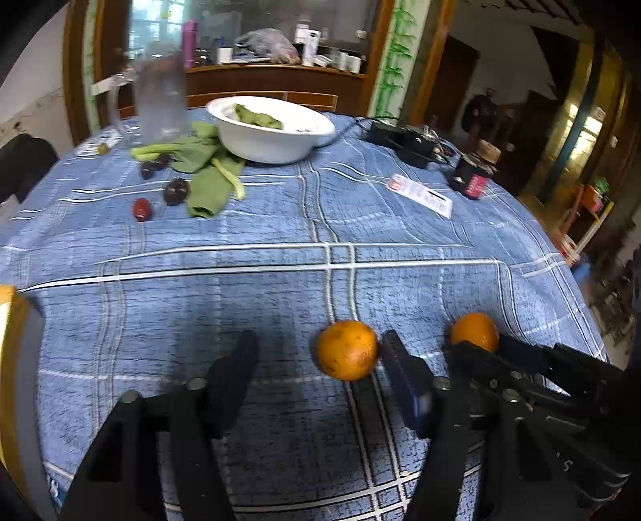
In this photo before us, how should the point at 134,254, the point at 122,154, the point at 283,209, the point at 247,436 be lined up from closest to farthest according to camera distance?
the point at 247,436
the point at 134,254
the point at 283,209
the point at 122,154

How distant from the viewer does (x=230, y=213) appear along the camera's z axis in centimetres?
18.8

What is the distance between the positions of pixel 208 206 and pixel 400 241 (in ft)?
0.55

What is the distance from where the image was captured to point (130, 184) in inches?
8.29

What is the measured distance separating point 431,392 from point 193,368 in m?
0.12

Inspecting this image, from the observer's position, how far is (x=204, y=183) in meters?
0.22

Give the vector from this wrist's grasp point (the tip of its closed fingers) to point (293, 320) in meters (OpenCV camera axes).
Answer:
(-0.015, -0.005, 0.013)

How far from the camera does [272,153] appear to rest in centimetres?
23.5

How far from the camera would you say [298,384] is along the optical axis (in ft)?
0.40

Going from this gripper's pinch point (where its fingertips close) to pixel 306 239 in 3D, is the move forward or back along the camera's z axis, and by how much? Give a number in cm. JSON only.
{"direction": "forward", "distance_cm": 5.5}

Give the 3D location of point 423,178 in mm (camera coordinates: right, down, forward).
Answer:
(149, -132, 313)

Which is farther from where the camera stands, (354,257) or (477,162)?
(477,162)

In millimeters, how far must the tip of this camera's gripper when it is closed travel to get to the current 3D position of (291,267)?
44

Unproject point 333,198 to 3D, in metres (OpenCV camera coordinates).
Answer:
(0.014, -0.068, 0.230)

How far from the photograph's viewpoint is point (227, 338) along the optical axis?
0.13 meters

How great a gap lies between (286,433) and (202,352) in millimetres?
63

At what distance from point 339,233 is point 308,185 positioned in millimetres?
72

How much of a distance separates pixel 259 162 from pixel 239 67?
2.440ft

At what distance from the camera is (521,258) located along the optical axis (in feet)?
0.76

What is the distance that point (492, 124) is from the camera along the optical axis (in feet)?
6.78

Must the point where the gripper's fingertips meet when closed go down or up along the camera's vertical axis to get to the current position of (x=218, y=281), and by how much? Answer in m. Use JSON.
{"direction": "up", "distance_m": 0.028}

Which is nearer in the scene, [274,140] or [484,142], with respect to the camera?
[274,140]

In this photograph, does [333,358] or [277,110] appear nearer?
[333,358]

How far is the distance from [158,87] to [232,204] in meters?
0.22

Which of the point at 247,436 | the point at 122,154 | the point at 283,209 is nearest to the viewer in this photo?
the point at 247,436

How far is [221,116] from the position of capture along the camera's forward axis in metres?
0.19

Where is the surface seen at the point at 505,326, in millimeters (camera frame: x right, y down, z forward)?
(161, 48, 164)
